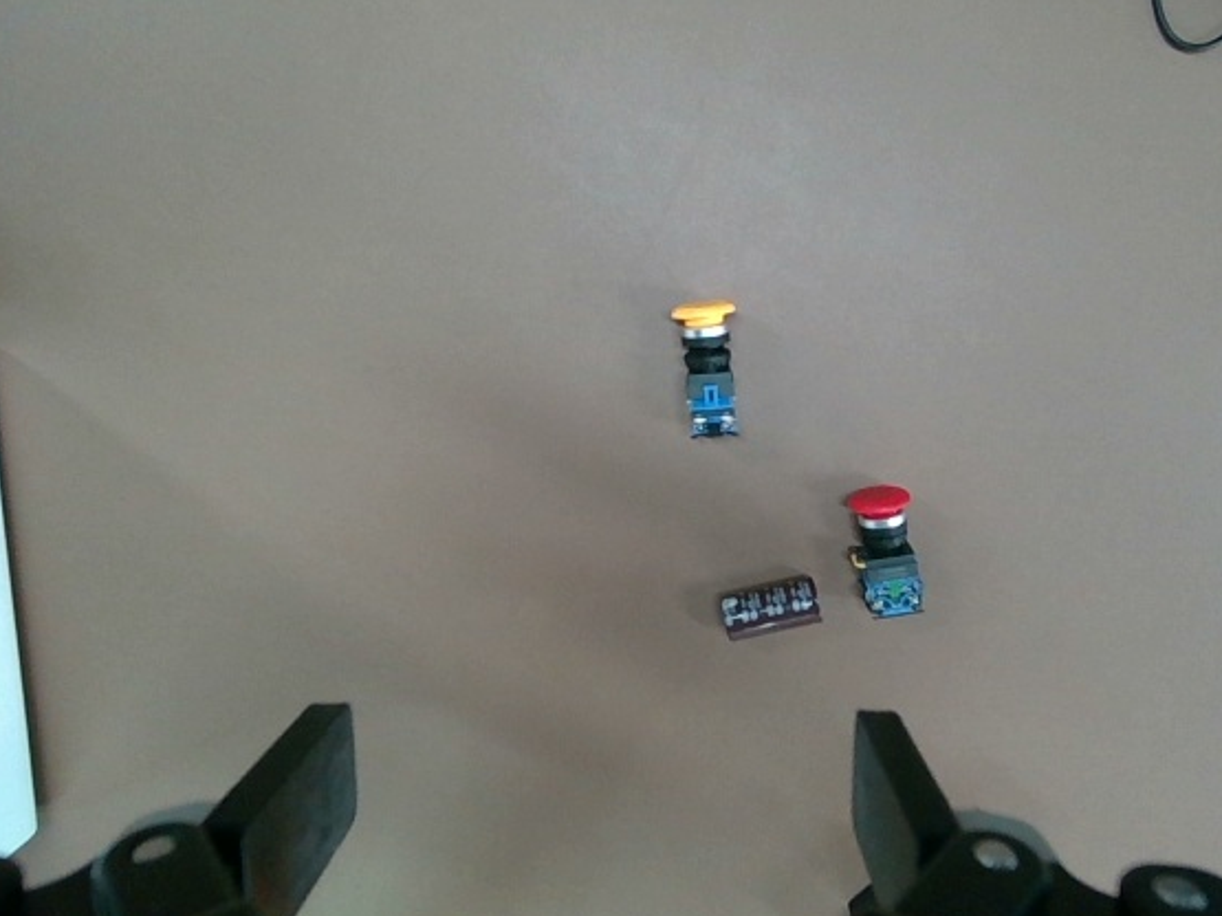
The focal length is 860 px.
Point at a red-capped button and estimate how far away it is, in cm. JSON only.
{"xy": [886, 500], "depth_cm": 53.1}
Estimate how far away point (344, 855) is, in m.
0.604
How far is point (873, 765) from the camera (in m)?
0.133
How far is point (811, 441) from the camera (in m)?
0.548
